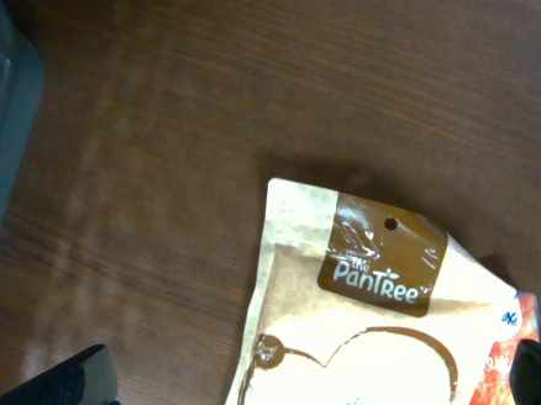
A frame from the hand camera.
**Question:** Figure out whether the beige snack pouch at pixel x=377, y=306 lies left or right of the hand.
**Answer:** right

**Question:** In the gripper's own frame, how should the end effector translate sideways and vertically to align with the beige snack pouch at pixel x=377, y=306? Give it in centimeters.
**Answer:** 3.8 cm right and 8.1 cm down

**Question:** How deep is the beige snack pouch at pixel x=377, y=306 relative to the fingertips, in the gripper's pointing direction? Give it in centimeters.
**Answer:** 12.7 cm

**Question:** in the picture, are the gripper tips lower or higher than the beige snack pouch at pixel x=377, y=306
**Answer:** lower

